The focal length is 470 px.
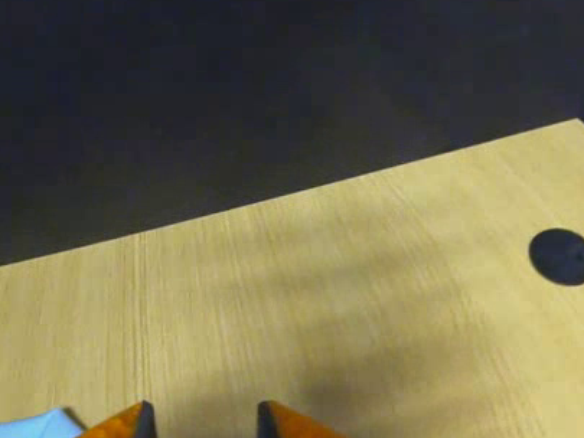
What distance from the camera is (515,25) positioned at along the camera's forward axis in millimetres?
256

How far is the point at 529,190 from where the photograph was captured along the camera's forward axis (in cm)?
32.5

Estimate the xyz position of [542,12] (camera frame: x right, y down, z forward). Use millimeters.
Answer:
(179, -152, 251)

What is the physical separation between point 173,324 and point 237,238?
0.086 m

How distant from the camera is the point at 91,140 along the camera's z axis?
0.832 feet

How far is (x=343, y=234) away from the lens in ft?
1.055

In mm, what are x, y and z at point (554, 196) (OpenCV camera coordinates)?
(205, -18, 317)

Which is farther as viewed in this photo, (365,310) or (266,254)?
(266,254)

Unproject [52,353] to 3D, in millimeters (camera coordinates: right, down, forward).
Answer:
(-157, 105, 270)

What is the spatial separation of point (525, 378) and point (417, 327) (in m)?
0.075

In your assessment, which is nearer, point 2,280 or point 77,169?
point 77,169

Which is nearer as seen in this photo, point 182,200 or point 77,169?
point 77,169

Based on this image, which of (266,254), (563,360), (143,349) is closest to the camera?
(563,360)

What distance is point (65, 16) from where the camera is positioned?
0.605 ft

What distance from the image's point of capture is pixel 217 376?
25.0 centimetres

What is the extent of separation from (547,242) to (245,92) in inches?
9.04

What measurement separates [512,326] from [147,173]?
0.253m

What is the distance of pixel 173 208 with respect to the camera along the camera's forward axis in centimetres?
32.7

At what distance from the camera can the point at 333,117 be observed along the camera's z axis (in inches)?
11.35

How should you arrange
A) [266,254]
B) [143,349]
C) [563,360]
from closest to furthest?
[563,360] → [143,349] → [266,254]

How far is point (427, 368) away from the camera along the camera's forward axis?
0.781 feet

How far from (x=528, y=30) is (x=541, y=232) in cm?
15.5

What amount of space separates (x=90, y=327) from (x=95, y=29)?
21.7cm
